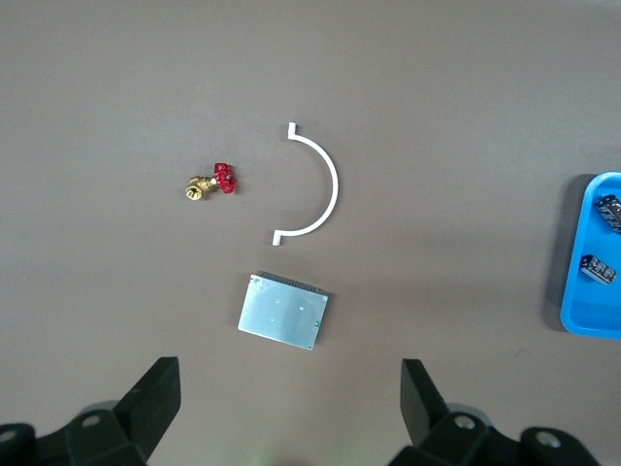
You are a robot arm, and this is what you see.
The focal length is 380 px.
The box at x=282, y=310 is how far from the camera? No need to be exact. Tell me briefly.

The box at x=282, y=310 lies at roughly 62 centimeters from the camera.

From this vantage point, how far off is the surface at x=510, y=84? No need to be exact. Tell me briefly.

Along the camera's viewing axis, the surface at x=510, y=84 is 58 centimeters out.

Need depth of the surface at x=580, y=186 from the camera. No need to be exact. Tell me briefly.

From the lens, the surface at x=580, y=186 is about 60 centimeters away.

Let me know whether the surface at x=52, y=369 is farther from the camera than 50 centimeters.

Yep.

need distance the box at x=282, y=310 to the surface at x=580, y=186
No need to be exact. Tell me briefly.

The estimated distance from the surface at x=580, y=186 to the box at x=282, y=310 is 52 centimeters.

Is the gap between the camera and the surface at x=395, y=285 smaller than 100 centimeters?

Yep.

